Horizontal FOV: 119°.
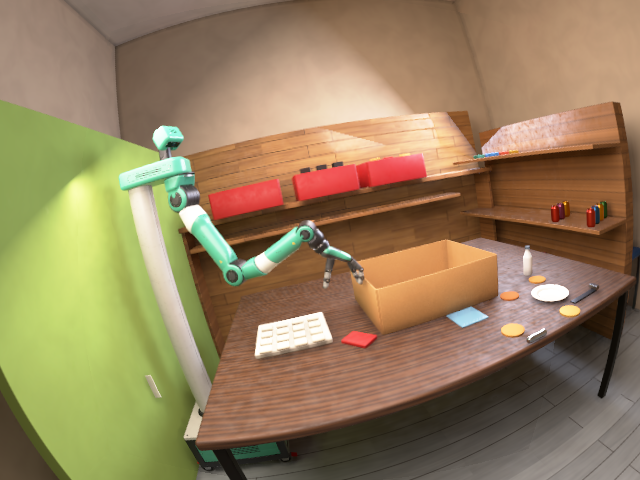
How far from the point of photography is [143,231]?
1231 mm

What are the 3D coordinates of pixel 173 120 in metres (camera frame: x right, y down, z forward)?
(-1.453, -1.185, 2.669)

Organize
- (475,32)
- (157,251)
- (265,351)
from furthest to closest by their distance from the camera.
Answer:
(475,32), (157,251), (265,351)

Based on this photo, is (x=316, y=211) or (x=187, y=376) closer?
(x=187, y=376)

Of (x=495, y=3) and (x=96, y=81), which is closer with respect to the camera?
(x=96, y=81)

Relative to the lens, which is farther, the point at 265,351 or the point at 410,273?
the point at 410,273

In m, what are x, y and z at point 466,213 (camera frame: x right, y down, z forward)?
(1.337, -0.242, 2.597)

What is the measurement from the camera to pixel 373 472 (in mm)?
1177

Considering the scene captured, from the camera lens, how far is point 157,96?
8.542ft

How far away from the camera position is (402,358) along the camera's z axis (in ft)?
3.191

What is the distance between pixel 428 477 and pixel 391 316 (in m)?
0.828

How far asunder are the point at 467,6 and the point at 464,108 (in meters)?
1.362

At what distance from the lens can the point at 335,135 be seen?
2549 millimetres

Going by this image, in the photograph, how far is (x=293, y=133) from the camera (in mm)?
2500

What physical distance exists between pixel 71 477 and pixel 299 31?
364.7cm

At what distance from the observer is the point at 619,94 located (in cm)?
136.2

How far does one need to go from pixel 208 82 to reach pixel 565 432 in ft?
12.557

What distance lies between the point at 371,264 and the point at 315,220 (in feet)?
3.094

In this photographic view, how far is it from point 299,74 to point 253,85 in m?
0.470

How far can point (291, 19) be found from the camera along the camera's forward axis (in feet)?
8.744

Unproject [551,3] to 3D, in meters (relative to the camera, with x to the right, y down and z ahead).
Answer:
(2.043, -2.087, 1.592)

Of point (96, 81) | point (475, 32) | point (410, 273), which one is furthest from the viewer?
point (475, 32)

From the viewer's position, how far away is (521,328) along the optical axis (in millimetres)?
905
